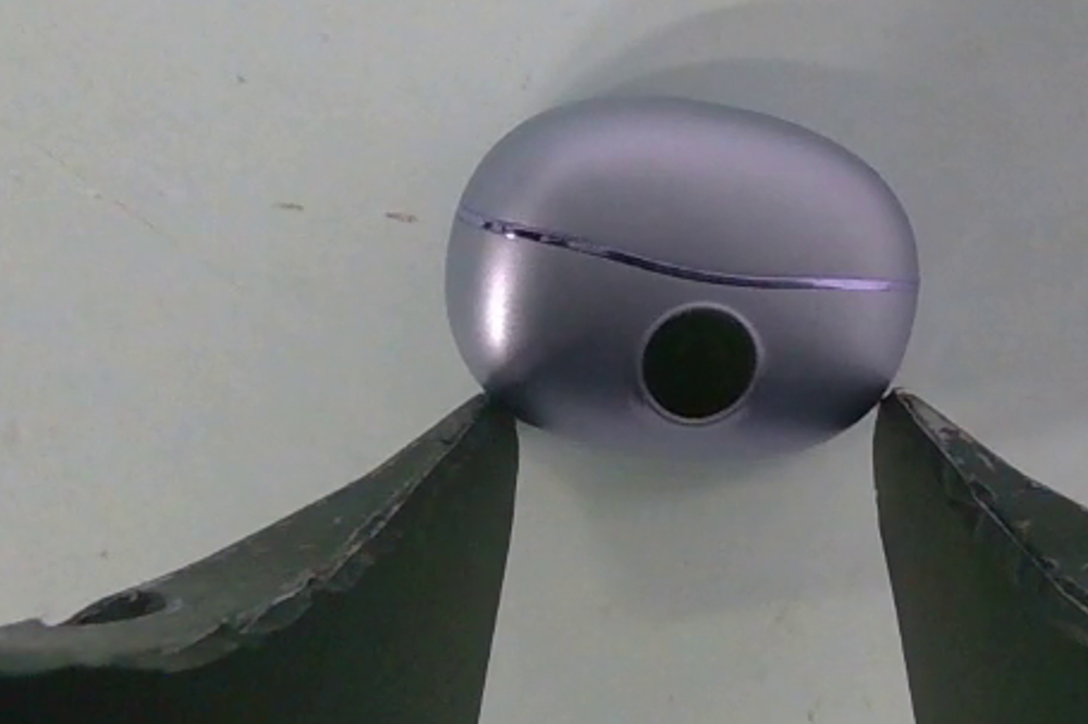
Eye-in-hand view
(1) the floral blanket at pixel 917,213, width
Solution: not in view
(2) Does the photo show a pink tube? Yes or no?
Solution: no
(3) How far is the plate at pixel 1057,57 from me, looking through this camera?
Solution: not visible
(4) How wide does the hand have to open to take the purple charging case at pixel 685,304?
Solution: 6.3 cm
